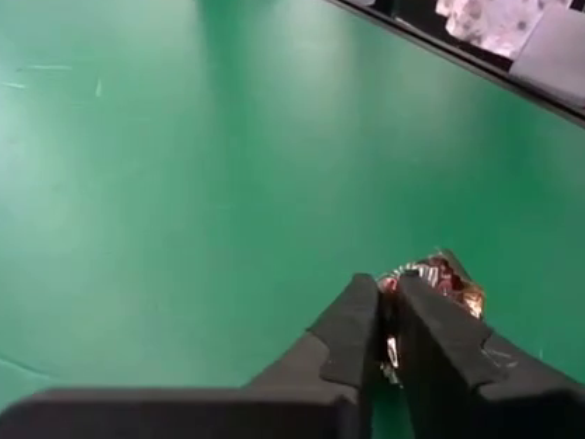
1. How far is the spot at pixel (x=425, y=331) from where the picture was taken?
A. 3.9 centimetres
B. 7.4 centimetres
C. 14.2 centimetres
B
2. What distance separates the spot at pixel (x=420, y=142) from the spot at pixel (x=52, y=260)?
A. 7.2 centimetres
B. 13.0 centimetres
B
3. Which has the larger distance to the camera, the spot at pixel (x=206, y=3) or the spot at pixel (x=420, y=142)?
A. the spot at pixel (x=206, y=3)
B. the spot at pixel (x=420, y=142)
A
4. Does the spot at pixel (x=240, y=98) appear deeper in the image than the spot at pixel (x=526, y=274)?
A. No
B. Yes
B
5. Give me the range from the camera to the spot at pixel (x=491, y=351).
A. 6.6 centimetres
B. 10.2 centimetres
A
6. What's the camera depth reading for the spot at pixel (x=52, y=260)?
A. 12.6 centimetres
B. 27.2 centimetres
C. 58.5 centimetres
A
